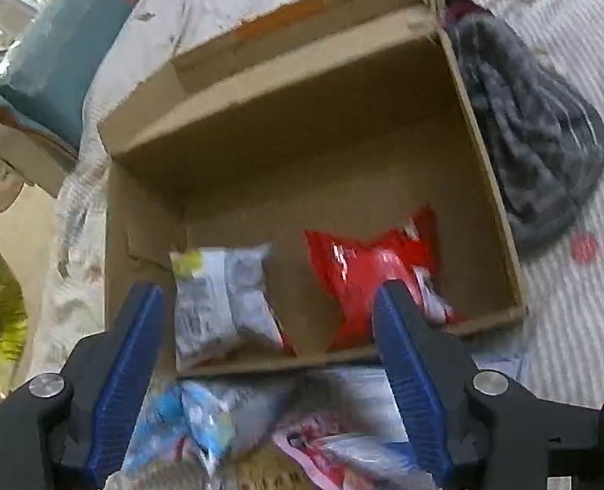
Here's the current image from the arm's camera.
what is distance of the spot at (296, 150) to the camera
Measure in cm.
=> Depth: 40.6cm.
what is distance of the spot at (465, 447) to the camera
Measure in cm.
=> Depth: 7.3cm.
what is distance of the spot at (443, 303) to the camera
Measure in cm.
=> Depth: 30.2cm.
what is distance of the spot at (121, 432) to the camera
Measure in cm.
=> Depth: 8.5cm.
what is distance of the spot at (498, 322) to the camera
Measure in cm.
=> Depth: 23.4cm.
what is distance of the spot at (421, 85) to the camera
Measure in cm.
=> Depth: 33.1cm.
